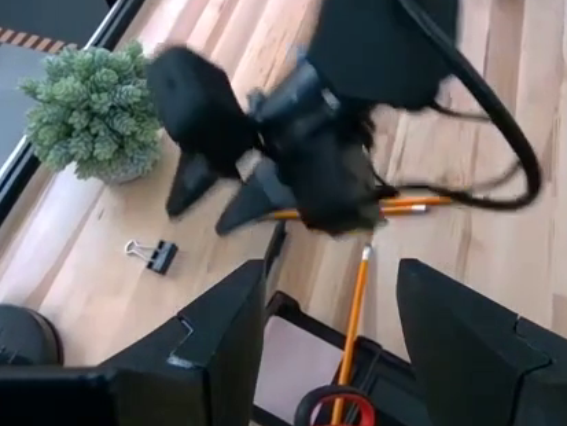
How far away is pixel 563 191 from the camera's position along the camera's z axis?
0.467 meters

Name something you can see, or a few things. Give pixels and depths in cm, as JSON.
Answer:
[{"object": "binder clip", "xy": [151, 252], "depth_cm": 47.8}]

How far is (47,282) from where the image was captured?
0.474m

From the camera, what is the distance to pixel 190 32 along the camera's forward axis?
0.627m

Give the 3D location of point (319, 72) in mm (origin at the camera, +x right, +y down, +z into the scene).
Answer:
(19, -75, 234)

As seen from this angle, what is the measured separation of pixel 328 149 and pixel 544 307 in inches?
11.99

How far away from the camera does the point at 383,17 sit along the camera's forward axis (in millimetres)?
213

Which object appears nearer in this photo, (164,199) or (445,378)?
(445,378)

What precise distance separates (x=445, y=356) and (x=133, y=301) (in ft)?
1.387

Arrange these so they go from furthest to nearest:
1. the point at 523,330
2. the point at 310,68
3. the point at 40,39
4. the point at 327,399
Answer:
the point at 40,39 → the point at 327,399 → the point at 310,68 → the point at 523,330

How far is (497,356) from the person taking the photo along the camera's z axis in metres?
0.061

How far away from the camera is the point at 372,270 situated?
44.8 centimetres

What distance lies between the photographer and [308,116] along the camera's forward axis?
0.810 feet

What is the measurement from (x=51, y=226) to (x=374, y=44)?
430 mm

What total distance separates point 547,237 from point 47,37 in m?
2.102

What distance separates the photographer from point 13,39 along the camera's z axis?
195.1 cm

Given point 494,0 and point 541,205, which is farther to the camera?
point 494,0

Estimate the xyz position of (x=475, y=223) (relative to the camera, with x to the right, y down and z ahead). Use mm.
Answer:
(202, 11, 460)
